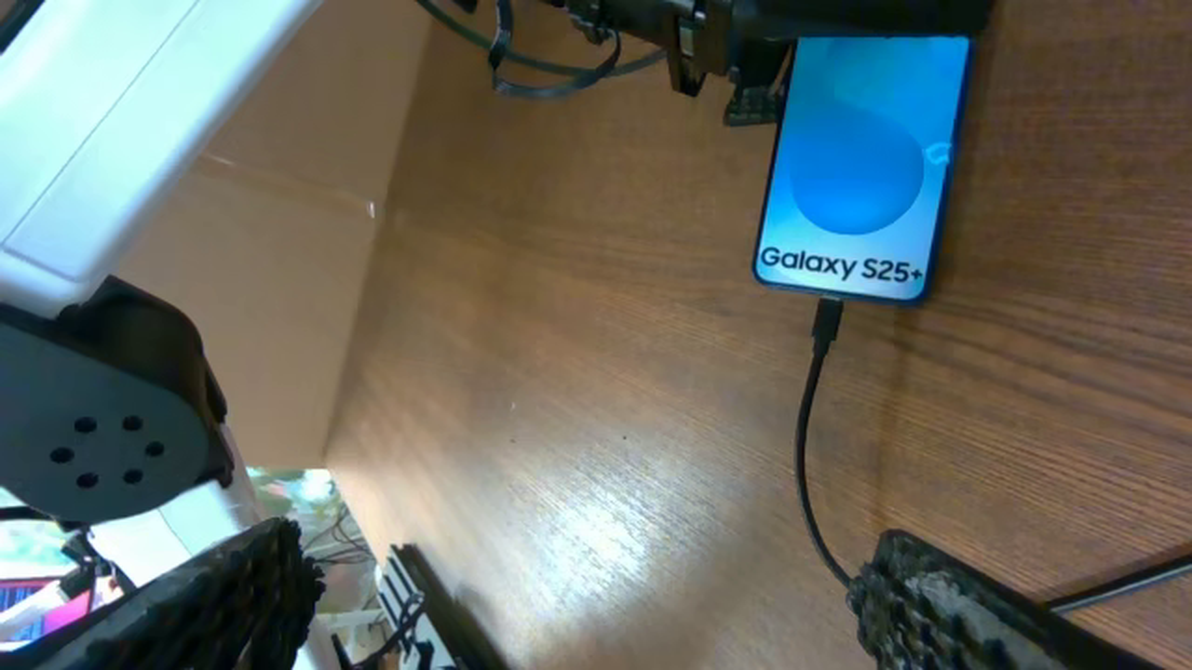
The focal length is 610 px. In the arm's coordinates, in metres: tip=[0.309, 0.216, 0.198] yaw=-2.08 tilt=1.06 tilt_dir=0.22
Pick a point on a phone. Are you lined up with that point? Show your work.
Phone: pixel (876, 86)
Spot straight below the gripper: (1024, 526)
Gap right in the image ≈ -0.022 m
Gap up in the image ≈ 0.196 m
Image right, in the arm's axes = (cos(yaw), sin(yaw)) = (cos(-2.08), sin(-2.08)) = (-0.487, -0.873)
Image up, in the arm's axes = (-sin(yaw), cos(yaw)) = (0.873, -0.487)
Move = gap right × image right + gap up × image up = -0.022 × (-0.487, -0.873) + 0.196 × (0.873, -0.487) = (0.182, -0.076) m
New position = tip + move = (0.309, 0.216) + (0.182, -0.076) = (0.491, 0.140) m
Length of the move = √(0.182² + (-0.076)²) = 0.197 m
Lined up (within 0.02 m)? 0.197 ≥ 0.02, so no
